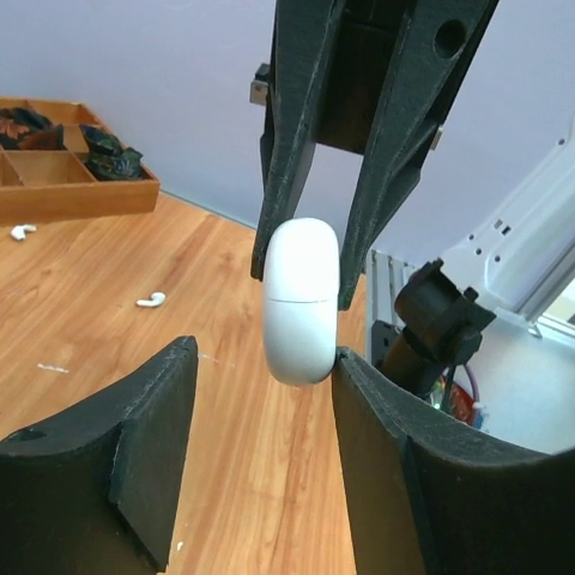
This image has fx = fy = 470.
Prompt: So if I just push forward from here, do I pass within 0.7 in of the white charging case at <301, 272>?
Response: no

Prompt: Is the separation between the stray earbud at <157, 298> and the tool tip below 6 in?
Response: no

